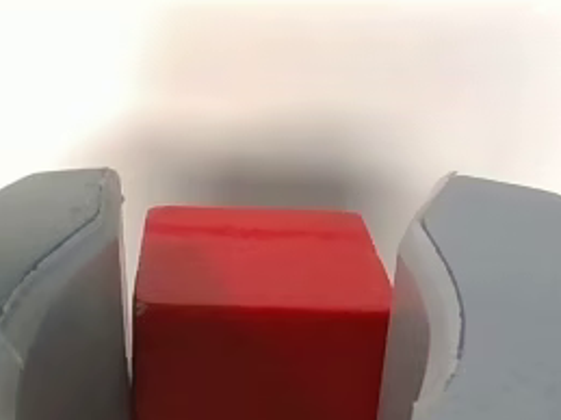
[request] Guess how far point column 421, row 115 is from the lens. In m, please.
[reply] 0.23 metres
[request] Give the depth of point column 343, row 105 relative to the camera. In m, please.
[reply] 0.23 metres
[request] What is the distance between point column 347, row 187 and point column 421, row 115, measured point to point, in m?
[reply] 0.03 metres
[request] Work out how far point column 542, row 172 is from the camera's viewpoint. In m, please.
[reply] 0.24 metres
[request] please estimate depth for point column 200, row 50
In m, please.
[reply] 0.22 metres
[request] What distance separates point column 488, row 148 from the camera, in m?
[reply] 0.24 metres
